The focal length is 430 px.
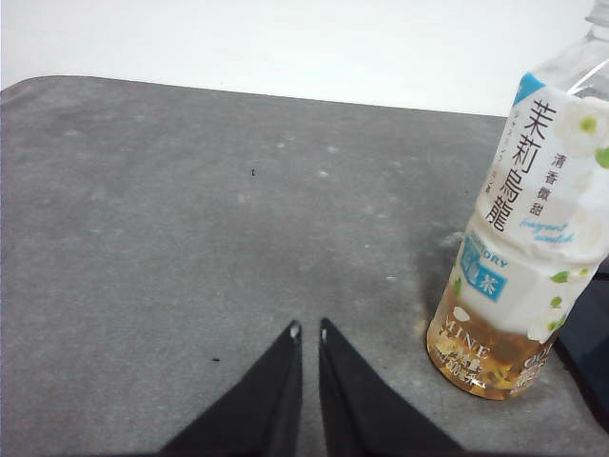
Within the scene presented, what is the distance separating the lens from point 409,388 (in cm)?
25.3

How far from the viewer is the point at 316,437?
0.22 m

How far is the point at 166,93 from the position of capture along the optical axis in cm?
64.4

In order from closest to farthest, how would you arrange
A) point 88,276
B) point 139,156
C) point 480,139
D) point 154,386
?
point 154,386 < point 88,276 < point 139,156 < point 480,139

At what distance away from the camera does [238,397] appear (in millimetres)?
82

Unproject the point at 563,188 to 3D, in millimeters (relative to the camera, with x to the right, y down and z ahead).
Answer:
(106, -17, 184)

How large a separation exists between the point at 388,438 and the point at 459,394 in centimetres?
20.9

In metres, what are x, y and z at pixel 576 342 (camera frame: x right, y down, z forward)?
(0.179, 0.077, 0.294)

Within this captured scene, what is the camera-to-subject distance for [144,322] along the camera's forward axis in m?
0.28

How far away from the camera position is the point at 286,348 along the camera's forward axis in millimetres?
101

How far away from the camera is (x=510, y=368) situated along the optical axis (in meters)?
0.23

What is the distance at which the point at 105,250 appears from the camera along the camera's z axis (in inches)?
12.92

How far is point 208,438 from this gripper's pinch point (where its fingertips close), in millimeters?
56

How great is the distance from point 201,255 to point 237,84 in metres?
0.43

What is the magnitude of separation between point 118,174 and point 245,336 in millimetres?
244

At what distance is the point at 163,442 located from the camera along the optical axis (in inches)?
8.38

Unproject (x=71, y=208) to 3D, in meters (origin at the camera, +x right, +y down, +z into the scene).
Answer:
(-0.204, -0.018, 0.369)

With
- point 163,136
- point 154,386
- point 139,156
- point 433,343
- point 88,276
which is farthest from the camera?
point 163,136

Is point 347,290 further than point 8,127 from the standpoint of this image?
No

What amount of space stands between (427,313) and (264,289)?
0.12 meters

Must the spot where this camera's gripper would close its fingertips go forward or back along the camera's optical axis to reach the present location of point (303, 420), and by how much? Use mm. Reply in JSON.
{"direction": "forward", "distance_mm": 107}

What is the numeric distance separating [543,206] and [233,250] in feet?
0.74

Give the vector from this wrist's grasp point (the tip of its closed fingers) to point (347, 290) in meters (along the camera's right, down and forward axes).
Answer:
(0.026, 0.016, 0.196)

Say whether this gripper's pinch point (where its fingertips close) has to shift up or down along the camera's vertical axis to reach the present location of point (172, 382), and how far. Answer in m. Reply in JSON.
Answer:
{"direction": "down", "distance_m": 0.056}

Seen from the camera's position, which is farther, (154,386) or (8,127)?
(8,127)

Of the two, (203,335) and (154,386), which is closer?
(154,386)

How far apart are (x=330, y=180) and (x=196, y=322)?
23.8 cm
